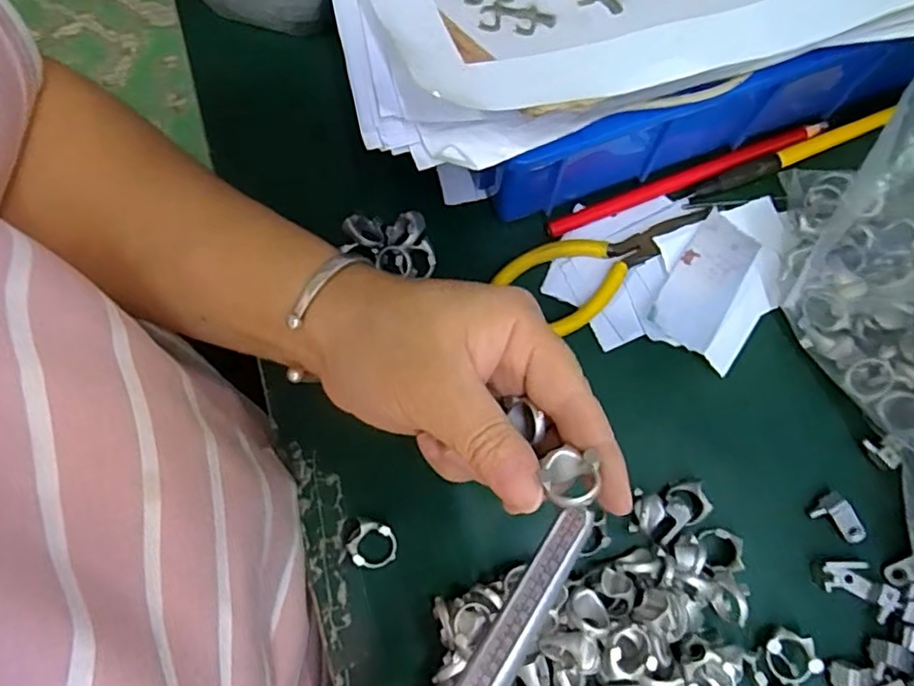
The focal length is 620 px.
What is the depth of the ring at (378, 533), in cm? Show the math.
Edges: (344, 544), (398, 544)
True size across the view ≈ 2.5 cm
Size in the image = 398 - 344 = 54 px
Distance = focal length * true size / size in the image = 620 * 2.5 / 54 = 28.7 cm
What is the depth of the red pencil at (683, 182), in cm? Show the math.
Edges: (547, 232), (825, 125)
True size across the view ≈ 15.9 cm
Size in the image = sqrt((825 - 547)^2 + (232 - 125)^2) = 298 px
Distance = focal length * true size / size in the image = 620 * 15.9 / 298 = 33.1 cm
